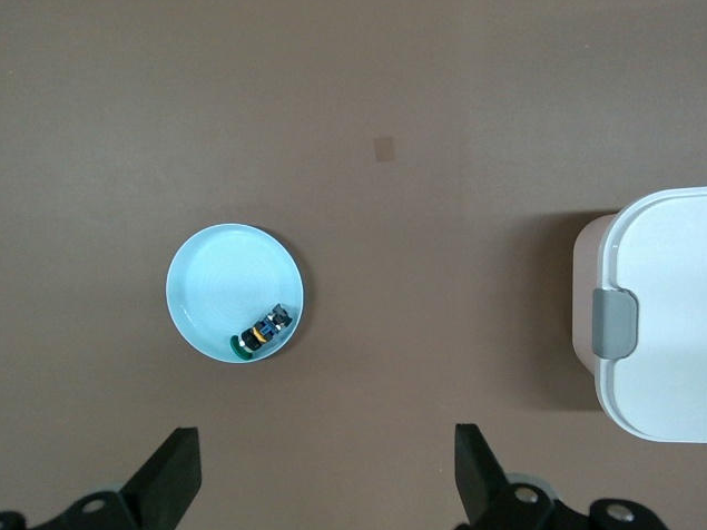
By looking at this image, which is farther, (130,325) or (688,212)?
(130,325)

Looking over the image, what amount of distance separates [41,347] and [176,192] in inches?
12.13

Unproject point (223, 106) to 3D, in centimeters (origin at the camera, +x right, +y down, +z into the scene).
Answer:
(-16.7, -20.4, 55.5)

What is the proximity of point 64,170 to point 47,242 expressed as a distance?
0.10 metres

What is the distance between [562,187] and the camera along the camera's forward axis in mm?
524

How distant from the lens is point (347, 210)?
0.55 m

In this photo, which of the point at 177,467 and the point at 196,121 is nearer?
the point at 177,467

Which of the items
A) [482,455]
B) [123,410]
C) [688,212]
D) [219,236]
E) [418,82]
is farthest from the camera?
[123,410]

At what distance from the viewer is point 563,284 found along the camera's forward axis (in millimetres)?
536

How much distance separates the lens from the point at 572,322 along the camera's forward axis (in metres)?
0.53

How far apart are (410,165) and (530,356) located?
28.9 centimetres

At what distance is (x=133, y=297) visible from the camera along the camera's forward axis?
0.60m

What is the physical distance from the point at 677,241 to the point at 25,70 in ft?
2.58

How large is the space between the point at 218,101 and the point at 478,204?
355mm

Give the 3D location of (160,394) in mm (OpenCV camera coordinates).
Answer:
(-273, 184, 609)

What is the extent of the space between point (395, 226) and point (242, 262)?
0.682ft

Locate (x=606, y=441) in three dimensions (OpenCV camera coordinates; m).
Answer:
(0.330, 0.230, 0.552)

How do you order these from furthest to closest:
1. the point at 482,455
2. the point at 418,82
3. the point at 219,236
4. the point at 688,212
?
the point at 219,236 > the point at 418,82 > the point at 688,212 > the point at 482,455

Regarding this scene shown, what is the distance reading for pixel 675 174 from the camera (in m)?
0.51

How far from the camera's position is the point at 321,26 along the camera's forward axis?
532mm

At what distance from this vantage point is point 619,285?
1.258 feet

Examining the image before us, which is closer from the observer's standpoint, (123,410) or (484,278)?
(484,278)

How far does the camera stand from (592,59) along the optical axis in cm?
50.5
